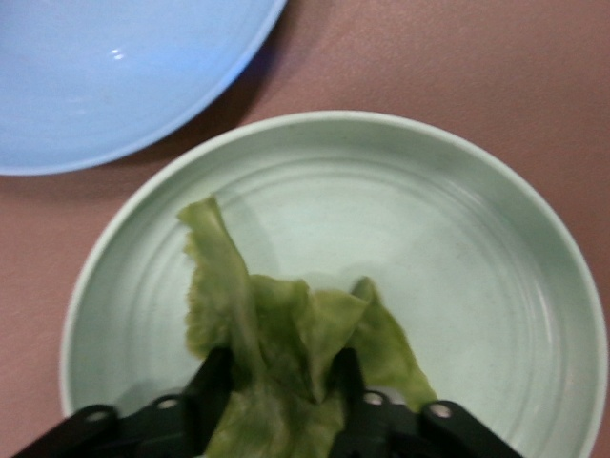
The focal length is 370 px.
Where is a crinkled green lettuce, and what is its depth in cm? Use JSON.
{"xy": [284, 329], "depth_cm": 14.4}
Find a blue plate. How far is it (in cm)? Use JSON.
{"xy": [102, 76], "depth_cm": 13.8}
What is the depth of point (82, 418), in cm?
10.5
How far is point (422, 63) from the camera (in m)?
0.143
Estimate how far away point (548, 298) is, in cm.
13.6
